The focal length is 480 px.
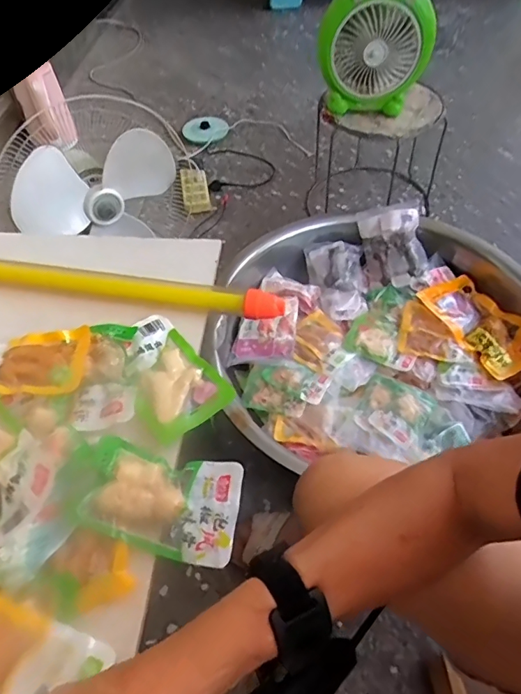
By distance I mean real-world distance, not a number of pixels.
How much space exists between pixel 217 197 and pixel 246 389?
72.2cm

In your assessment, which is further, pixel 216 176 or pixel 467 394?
pixel 216 176

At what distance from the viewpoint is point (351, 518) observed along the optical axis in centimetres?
30.6

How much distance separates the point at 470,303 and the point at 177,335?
2.331ft

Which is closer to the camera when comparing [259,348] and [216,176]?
[259,348]

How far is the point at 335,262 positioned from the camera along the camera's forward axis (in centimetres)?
107.1

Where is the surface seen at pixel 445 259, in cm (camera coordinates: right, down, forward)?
(41.5, -19.6, 108.6)

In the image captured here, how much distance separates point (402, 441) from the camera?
2.681ft

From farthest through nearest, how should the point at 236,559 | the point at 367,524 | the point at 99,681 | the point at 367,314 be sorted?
the point at 367,314 → the point at 236,559 → the point at 367,524 → the point at 99,681

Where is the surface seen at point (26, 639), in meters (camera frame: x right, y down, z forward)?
(-0.156, 0.195, 0.318)

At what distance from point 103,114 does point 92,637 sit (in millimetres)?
1650

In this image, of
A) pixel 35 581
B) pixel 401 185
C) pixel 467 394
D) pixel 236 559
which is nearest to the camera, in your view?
pixel 35 581

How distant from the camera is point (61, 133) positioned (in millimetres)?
1534

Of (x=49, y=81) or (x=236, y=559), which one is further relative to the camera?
(x=49, y=81)

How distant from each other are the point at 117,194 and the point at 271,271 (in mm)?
373

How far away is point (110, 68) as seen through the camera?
6.564 feet

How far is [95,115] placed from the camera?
1.608 m

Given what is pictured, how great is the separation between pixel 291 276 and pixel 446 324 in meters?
0.349

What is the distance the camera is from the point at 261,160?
153.6 centimetres

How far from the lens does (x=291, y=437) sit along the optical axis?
0.866m

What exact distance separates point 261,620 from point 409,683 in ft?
1.922

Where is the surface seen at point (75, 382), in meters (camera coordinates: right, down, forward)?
(-0.169, 0.033, 0.437)

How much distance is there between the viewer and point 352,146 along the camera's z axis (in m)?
1.470
